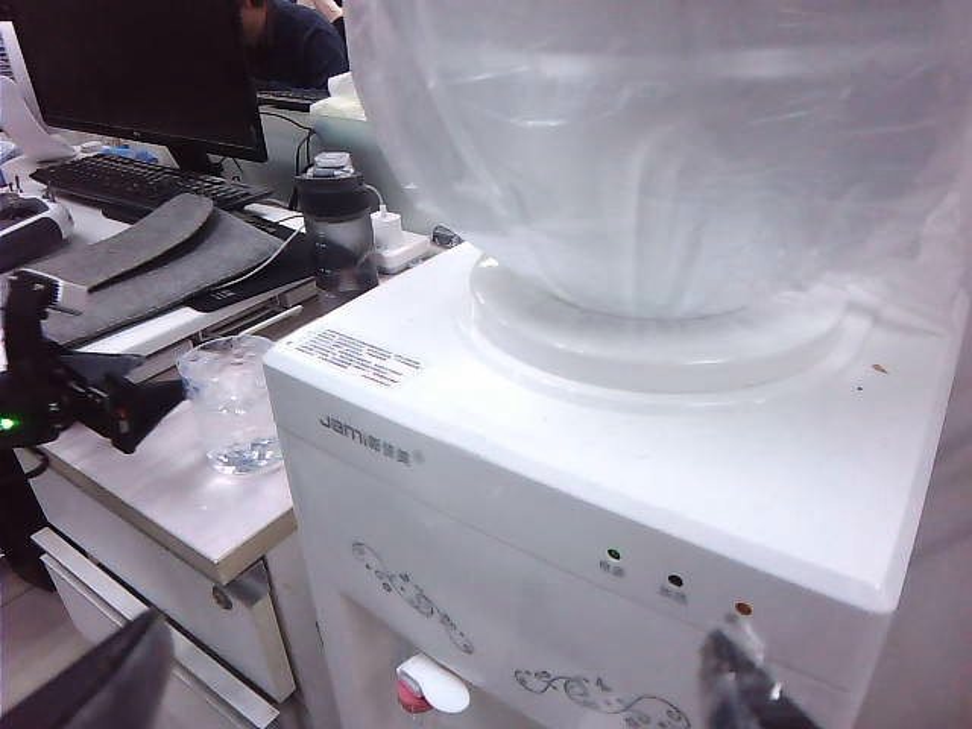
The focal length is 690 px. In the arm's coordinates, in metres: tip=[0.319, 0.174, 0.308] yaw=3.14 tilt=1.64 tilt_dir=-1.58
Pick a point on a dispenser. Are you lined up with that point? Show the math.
Dispenser: pixel (638, 503)
Where the gripper would land if lowered vertically: below the image
Gap right in the image ≈ 0.054 m
Gap up in the image ≈ 0.134 m
Image right, in the arm's axes = (cos(yaw), sin(yaw)) = (cos(3.14), sin(3.14)) = (-1.000, 0.002)
Image up, in the arm's axes = (-sin(yaw), cos(yaw)) = (-0.002, -1.000)
Move = gap right * image right + gap up * image up = 0.054 * (-1.000, 0.002) + 0.134 * (-0.002, -1.000) = (-0.054, -0.134) m
Goal = tip + move = (0.319, 0.174) + (-0.054, -0.134) = (0.265, 0.040) m
Distance to move = sqrt((-0.054)^2 + (-0.134)^2) = 0.144 m
Lined up (within 0.02 m)? 0.144 >= 0.02, so no
